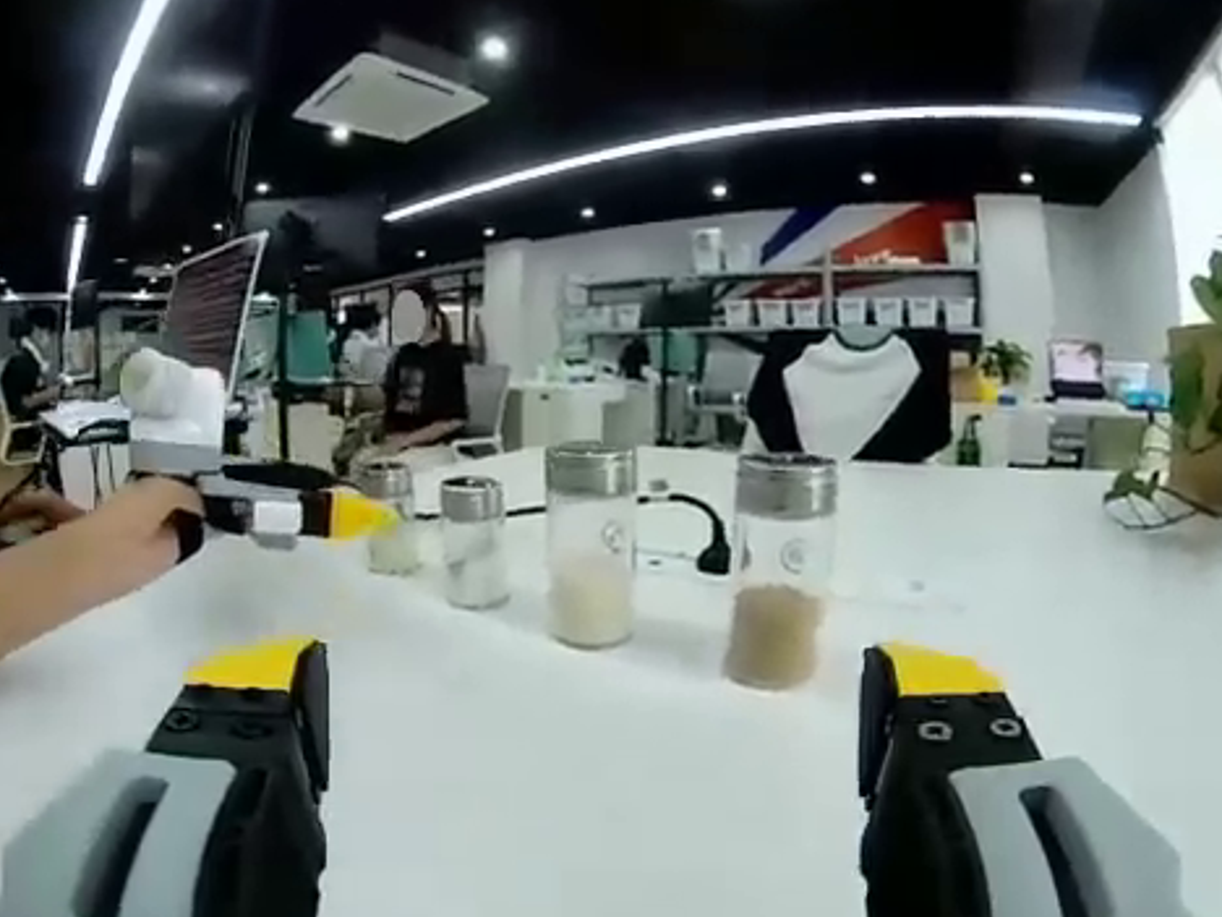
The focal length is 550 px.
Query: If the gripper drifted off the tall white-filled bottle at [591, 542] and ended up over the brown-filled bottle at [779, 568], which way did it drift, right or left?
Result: right
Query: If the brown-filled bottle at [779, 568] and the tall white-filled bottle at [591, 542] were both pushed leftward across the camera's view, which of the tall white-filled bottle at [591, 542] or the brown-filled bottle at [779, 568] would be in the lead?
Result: the tall white-filled bottle
